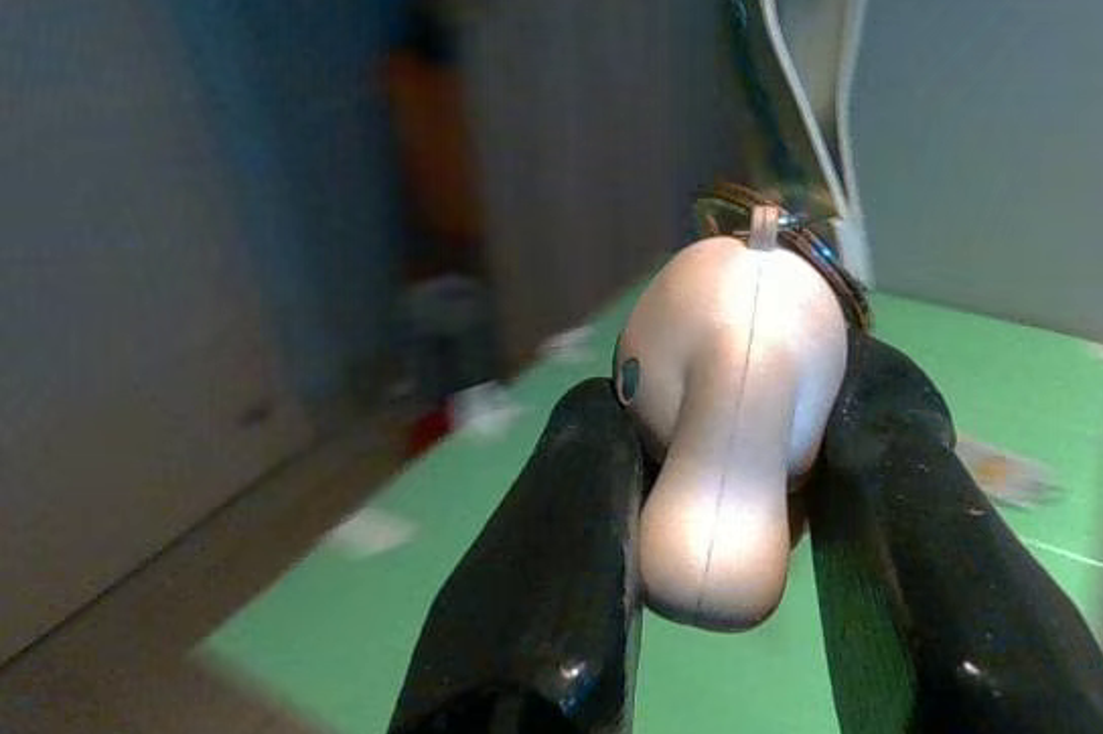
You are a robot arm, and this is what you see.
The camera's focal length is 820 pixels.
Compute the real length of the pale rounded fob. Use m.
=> Best guess, 0.04 m.
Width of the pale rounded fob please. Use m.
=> The pale rounded fob: about 0.02 m.
